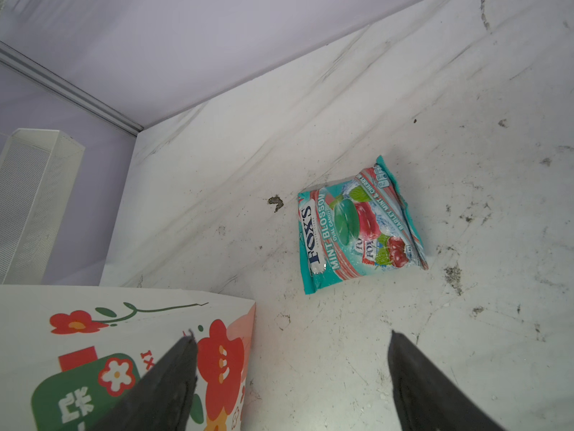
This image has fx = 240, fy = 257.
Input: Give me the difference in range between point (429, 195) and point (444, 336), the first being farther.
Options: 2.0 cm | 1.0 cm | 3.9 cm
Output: 3.9 cm
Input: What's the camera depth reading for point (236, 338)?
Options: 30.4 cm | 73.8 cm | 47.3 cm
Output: 30.4 cm
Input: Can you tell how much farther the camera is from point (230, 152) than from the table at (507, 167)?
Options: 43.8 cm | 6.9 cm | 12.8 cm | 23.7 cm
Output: 23.7 cm
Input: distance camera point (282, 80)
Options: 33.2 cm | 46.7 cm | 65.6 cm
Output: 46.7 cm
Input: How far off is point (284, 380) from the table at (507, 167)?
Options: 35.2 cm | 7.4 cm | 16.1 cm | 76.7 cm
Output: 35.2 cm
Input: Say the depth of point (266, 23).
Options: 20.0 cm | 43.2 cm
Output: 43.2 cm
